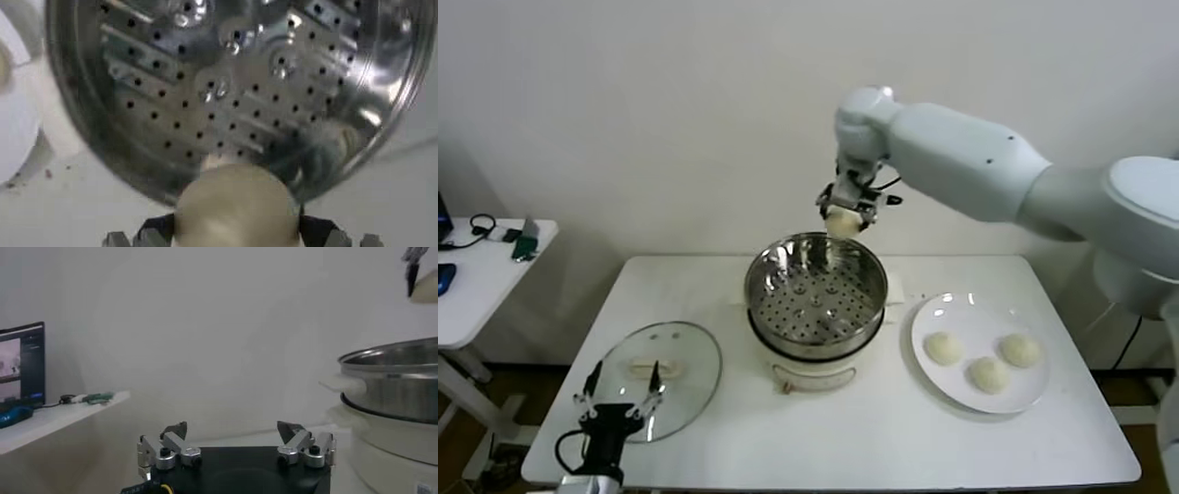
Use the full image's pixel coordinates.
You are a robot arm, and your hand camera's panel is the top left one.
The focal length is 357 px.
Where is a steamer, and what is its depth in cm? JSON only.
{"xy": [239, 46], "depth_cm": 33.5}
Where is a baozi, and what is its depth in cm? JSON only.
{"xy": [233, 211], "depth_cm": 21.8}
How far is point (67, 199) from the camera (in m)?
0.523
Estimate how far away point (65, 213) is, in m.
0.531
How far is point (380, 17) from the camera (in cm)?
33.5
